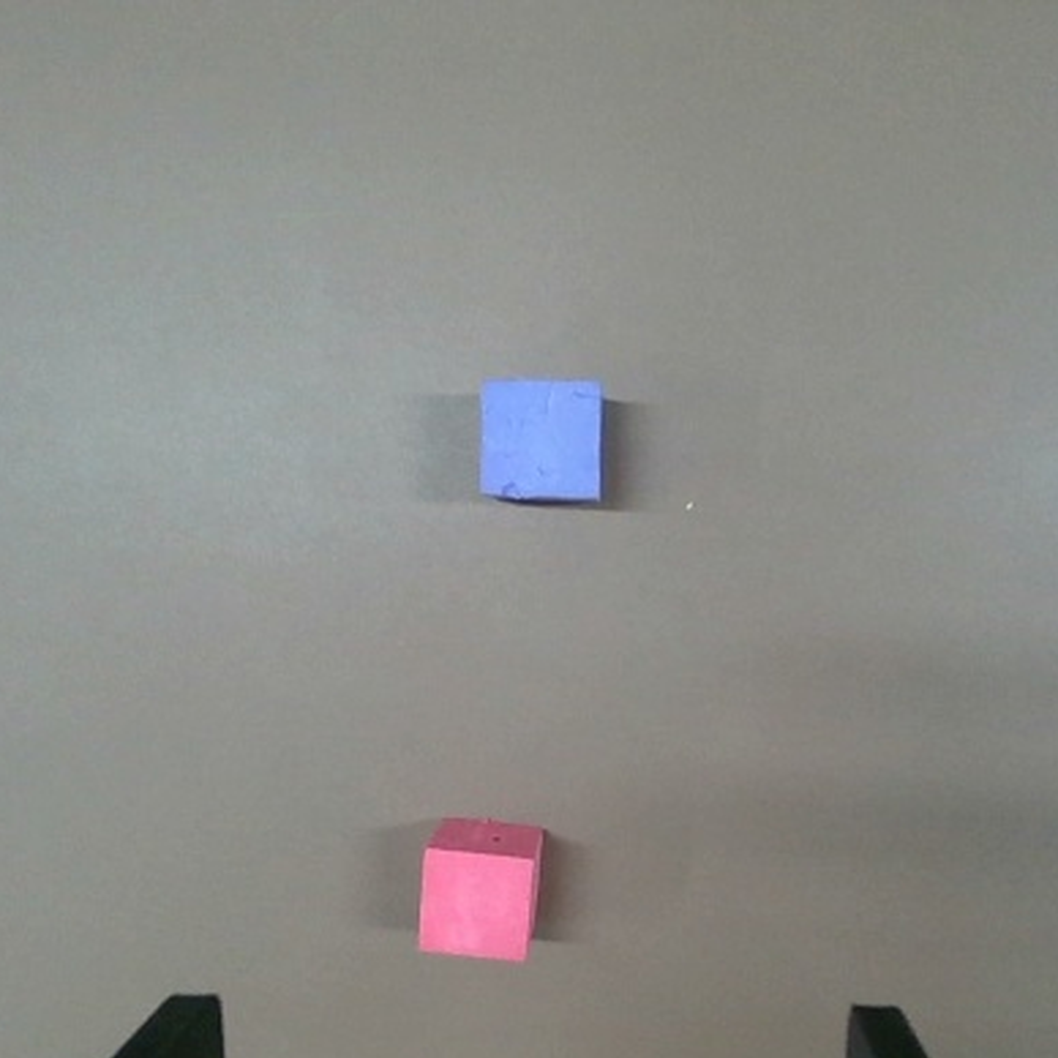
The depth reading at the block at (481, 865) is 57 centimetres.
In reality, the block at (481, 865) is 6 centimetres wide.
